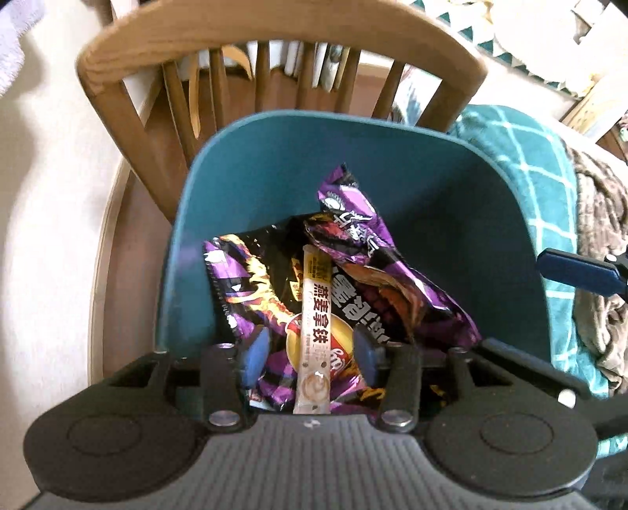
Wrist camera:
I want the one farther from the camera, pixel 137,310 or the wooden chair at pixel 276,21.
Pixel 137,310.
Where along the depth axis is pixel 194,321, counting from the camera?
Roughly 154 millimetres.
Does pixel 342,270 lie farther from the camera than pixel 362,91? True or false?
False.
